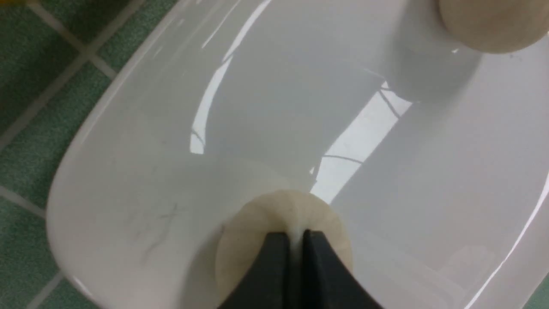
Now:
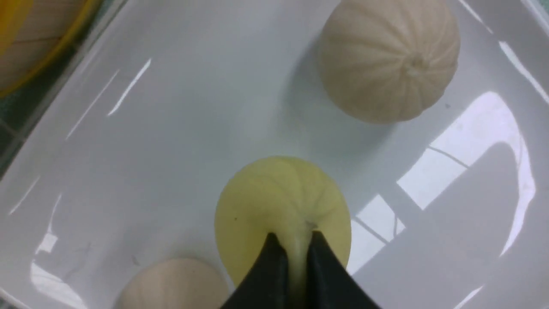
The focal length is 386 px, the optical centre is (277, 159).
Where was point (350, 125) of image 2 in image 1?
[448, 71]
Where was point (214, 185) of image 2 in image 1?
[322, 134]
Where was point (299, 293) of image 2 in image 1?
on the gripper
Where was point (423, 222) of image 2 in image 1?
[490, 178]
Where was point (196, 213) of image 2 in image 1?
[297, 171]
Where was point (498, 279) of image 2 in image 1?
[534, 233]
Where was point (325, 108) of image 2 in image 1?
[432, 49]
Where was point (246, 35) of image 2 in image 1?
out of view
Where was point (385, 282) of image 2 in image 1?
[457, 246]
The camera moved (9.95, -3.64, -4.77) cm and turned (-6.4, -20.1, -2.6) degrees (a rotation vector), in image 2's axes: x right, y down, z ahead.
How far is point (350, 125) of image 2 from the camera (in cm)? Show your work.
Match in image 1: (448, 71)
Lens distortion: small
Without the rotation = (448, 71) rotated by (6.4, 20.1, 2.6) degrees = (669, 6)
Parallax in x = 669 - 350 = 319 px
Pixels from centre = 669 - 277 = 392 px
Depth = (focal length * move right - pixels from centre * move ahead) / parallax = (386 * 9.95 - 392 * (-4.77)) / 319 = (3840.7 - (-1869.84)) / 319 = 5710.54 / 319 = 17.9 cm
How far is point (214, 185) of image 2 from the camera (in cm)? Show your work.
Match in image 1: (322, 134)
Lens distortion: small
Without the rotation = (322, 134) rotated by (6.4, 20.1, 2.6) degrees = (476, 90)
Parallax in x = 476 - 214 = 262 px
Pixels from centre = 476 - 277 = 199 px
Depth = (focal length * move right - pixels from centre * move ahead) / parallax = (386 * 9.95 - 199 * (-4.77)) / 262 = (3840.7 - (-949.23)) / 262 = 4789.93 / 262 = 18.3 cm
